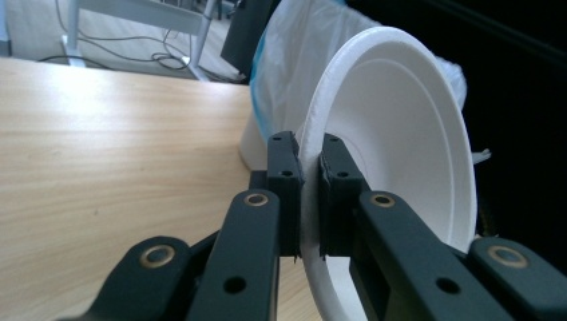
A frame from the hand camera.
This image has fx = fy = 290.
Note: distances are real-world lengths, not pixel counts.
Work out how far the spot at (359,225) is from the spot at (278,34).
Roughly 0.303 metres

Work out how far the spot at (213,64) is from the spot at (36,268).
Roughly 2.349 metres

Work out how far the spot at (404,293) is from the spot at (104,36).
Roughly 2.436 metres

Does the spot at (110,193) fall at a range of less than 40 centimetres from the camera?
Yes

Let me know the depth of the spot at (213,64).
Roughly 2.368 metres

